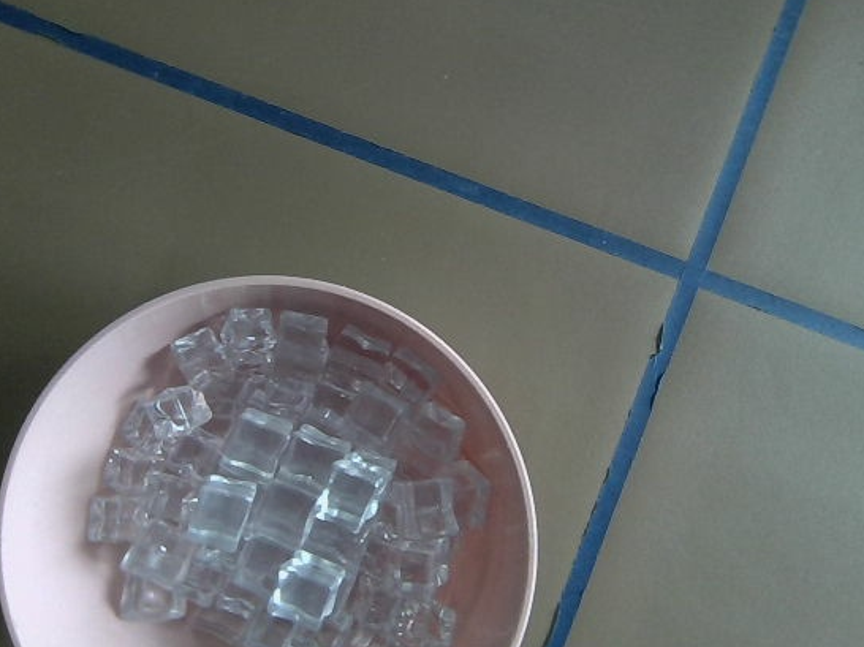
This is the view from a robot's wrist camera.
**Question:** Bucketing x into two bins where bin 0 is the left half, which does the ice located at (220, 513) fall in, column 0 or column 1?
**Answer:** Column 0

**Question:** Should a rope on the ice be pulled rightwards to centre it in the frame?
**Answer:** Yes

